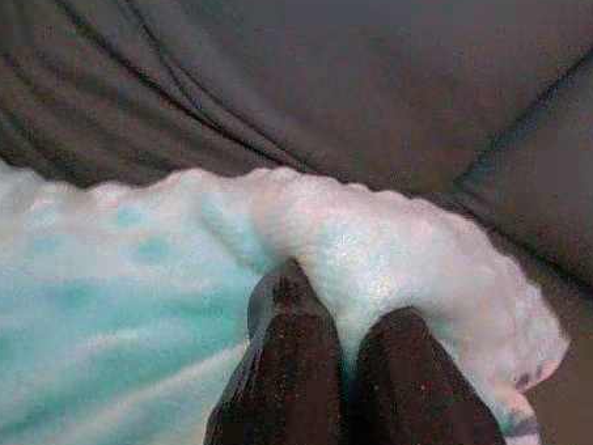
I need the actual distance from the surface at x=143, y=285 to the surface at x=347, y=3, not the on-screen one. 39.1 centimeters
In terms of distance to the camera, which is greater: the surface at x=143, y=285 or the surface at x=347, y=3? the surface at x=347, y=3
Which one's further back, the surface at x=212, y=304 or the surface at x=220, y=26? the surface at x=220, y=26
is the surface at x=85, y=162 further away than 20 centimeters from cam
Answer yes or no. yes
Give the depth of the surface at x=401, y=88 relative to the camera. 47.7 centimeters
